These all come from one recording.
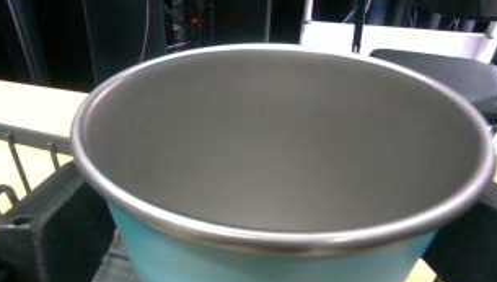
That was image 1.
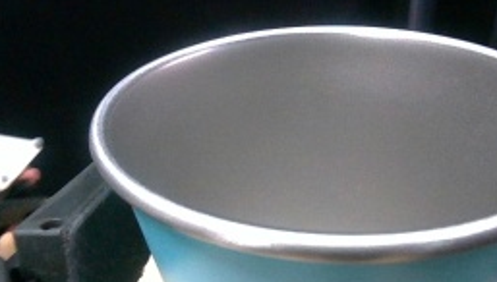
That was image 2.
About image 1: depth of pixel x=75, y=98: 44 cm
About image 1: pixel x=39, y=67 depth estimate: 132 cm
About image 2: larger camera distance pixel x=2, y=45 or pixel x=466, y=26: pixel x=466, y=26
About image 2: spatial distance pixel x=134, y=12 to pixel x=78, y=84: 24 cm
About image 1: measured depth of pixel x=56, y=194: 7 cm
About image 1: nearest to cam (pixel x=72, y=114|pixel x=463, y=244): pixel x=463, y=244
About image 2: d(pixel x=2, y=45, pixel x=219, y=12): 54 cm
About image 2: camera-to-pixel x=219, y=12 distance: 120 cm
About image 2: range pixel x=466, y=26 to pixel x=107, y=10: 106 cm
